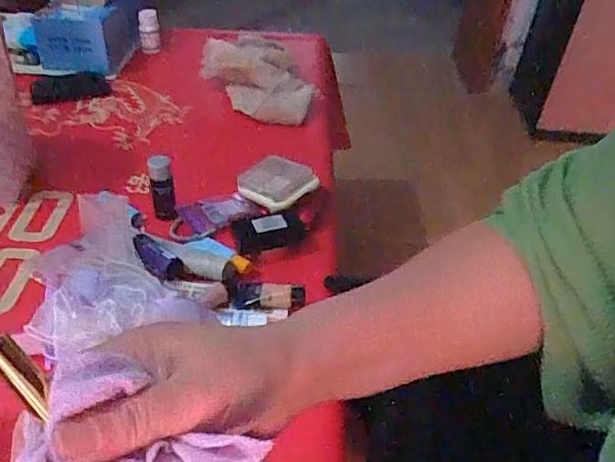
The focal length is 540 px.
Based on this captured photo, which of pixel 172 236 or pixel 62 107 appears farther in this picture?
pixel 62 107

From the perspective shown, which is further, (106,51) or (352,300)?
(106,51)

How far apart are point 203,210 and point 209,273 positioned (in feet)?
0.304

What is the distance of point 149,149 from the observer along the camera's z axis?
0.724 meters

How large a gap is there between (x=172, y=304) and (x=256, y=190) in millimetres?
177

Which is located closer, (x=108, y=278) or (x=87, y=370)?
(x=87, y=370)

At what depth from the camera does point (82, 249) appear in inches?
20.09

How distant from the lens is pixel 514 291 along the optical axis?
33.6cm

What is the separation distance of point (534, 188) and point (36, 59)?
760mm

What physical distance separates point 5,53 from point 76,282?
0.270 metres

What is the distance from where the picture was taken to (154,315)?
1.304 feet

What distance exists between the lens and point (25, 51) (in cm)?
80.5

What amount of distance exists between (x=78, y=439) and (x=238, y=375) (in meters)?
0.070

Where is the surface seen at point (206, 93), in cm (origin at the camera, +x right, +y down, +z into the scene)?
(-16.0, -21.7, 84.7)

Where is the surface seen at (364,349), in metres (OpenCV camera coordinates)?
(0.030, 0.062, 0.288)

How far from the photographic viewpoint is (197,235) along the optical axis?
0.544 metres

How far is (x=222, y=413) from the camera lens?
0.229 meters

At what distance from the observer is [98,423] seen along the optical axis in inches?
8.12

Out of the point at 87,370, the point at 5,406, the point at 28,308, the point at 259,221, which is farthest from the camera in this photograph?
the point at 259,221

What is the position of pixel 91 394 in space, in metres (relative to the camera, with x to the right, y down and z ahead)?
(-0.084, 0.064, 0.207)

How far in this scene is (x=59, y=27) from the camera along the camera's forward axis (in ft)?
2.468

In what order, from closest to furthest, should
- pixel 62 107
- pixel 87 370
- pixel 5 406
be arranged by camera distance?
pixel 87 370, pixel 5 406, pixel 62 107

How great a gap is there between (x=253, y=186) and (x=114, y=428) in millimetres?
374
